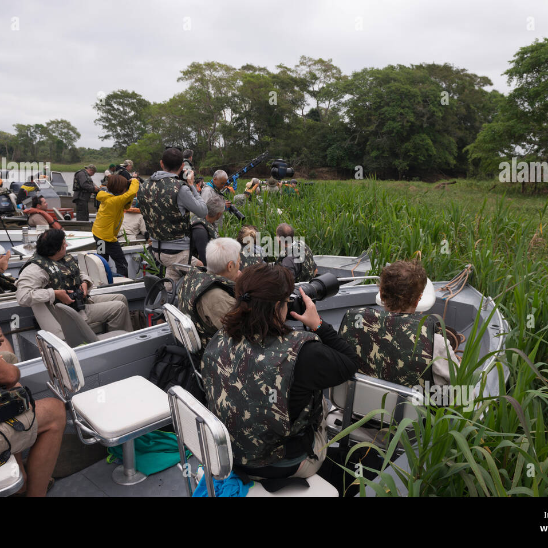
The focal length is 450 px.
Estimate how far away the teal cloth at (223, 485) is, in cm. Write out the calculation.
Opposite edges: (197, 484), (253, 485)
Physical size ~ 20.1 cm
Size in pixels = sqrt((253 - 197)**2 + (485 - 484)**2) = 56 px
Distance from the camera = focal length * physical size / size in pixels = 450 * 20.1 / 56 = 161.5 cm
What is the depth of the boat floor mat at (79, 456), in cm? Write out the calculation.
Opposite edges: (58, 455), (106, 455)
Physical size ~ 25.3 cm
Size in pixels = 106 - 58 = 48 px
Distance from the camera = focal length * physical size / size in pixels = 450 * 25.3 / 48 = 237.2 cm
